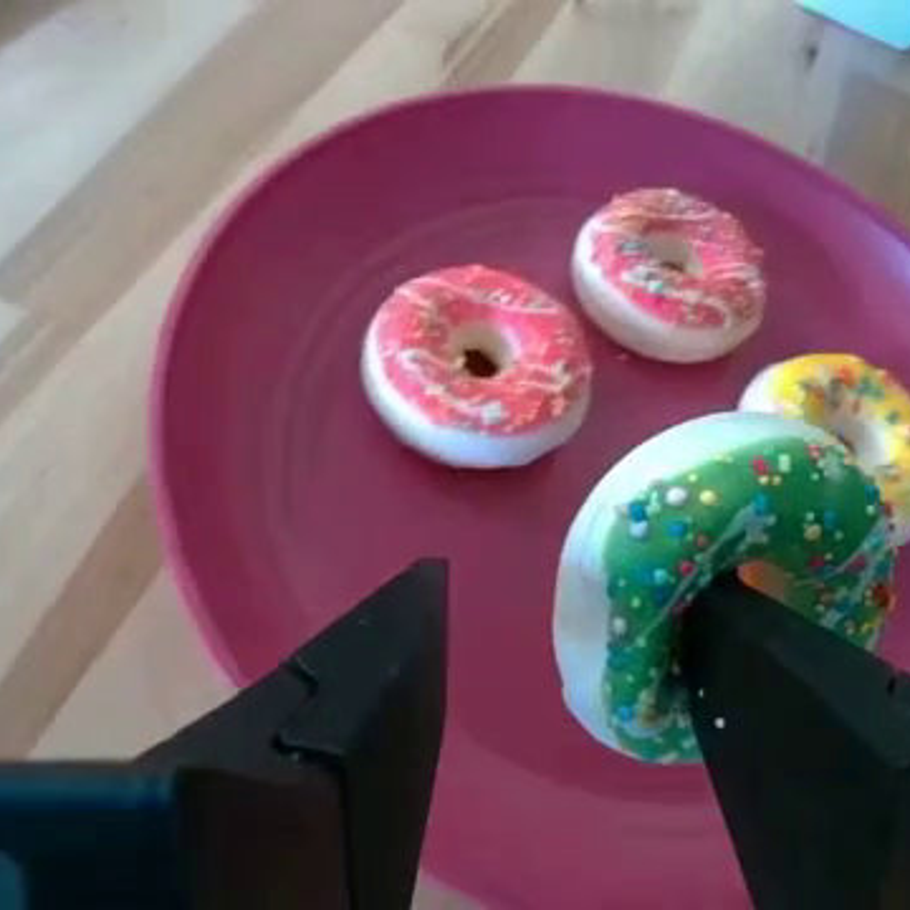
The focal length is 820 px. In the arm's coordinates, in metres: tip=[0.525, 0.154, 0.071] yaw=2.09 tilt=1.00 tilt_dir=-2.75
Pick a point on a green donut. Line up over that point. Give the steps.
Green donut: at (653, 564)
Where the gripper would land: (583, 606)
Error right in the picture: about 0.002 m
Error up in the picture: about -0.004 m
Picture right, in the arm's axes = (cos(yaw), sin(yaw)) = (cos(2.09), sin(2.09)) = (-0.496, 0.868)
Picture up, in the arm's axes = (-sin(yaw), cos(yaw)) = (-0.868, -0.496)
Move = error right * picture right + error up * picture up = 0.002 * (-0.496, 0.868) + (-0.004) * (-0.868, -0.496) = (0.002, 0.004) m
Goal = tip + move = (0.525, 0.154) + (0.002, 0.004) = (0.527, 0.158) m
Length of the move = sqrt(0.002^2 + 0.004^2) = 0.004 m
Lined up before the move (within 0.02 m)? 0.004 < 0.02, so yes
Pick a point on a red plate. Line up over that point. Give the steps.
Red plate: at (274, 481)
Where the gripper would land: (583, 606)
Error right in the picture: about -0.049 m
Error up in the picture: about 0.044 m
Picture right, in the arm's axes = (cos(yaw), sin(yaw)) = (cos(2.09), sin(2.09)) = (-0.496, 0.868)
Picture up, in the arm's axes = (-sin(yaw), cos(yaw)) = (-0.868, -0.496)
Move = error right * picture right + error up * picture up = -0.049 * (-0.496, 0.868) + 0.044 * (-0.868, -0.496) = (-0.014, -0.064) m
Goal = tip + move = (0.525, 0.154) + (-0.014, -0.064) = (0.511, 0.090) m
Length of the move = sqrt((-0.014)^2 + (-0.064)^2) = 0.066 m
Lined up before the move (within 0.02 m)? 0.066 >= 0.02, so no
